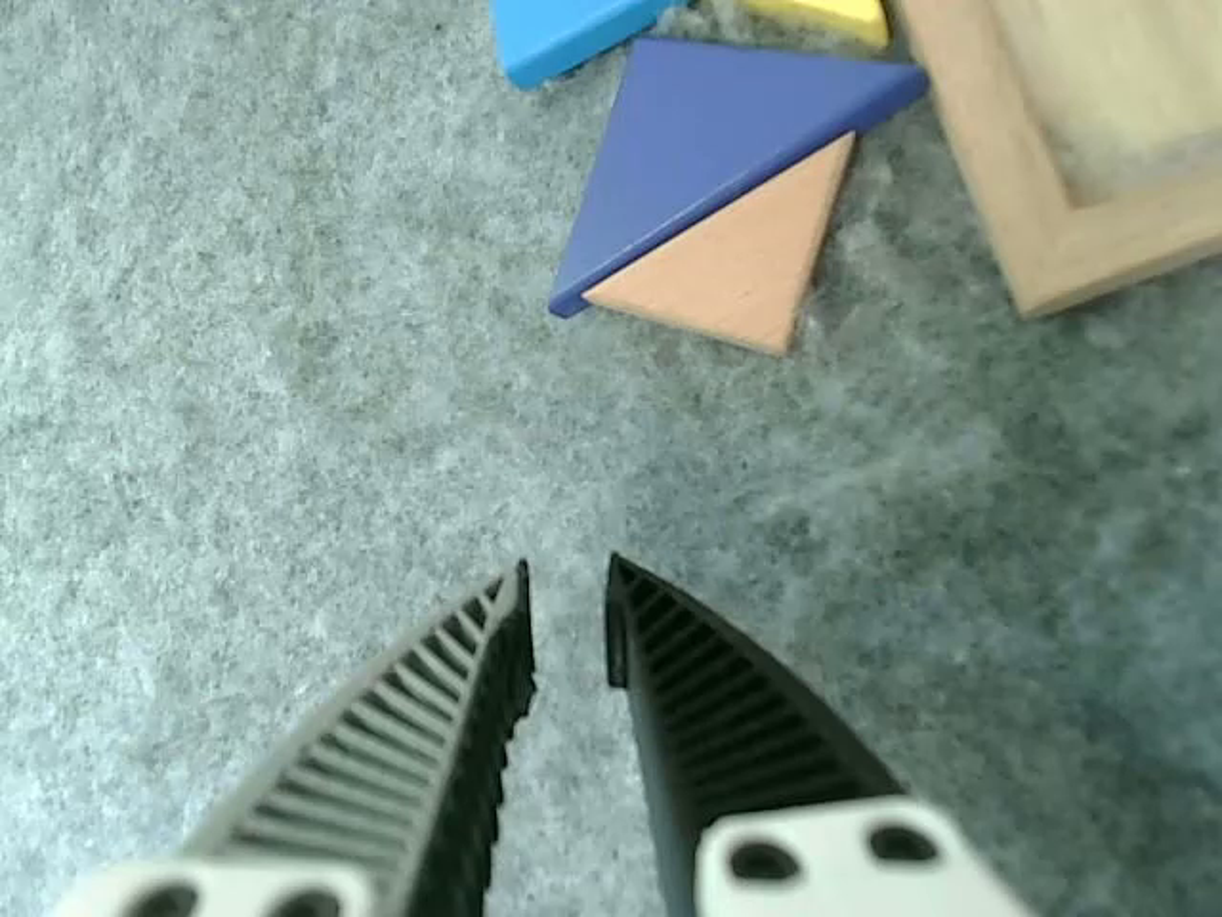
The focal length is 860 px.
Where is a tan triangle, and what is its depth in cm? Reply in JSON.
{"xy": [732, 277], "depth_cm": 13.4}
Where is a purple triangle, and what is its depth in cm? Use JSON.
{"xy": [711, 119], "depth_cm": 13.6}
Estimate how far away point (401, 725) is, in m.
0.091
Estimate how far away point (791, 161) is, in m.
0.131
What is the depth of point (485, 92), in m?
0.166
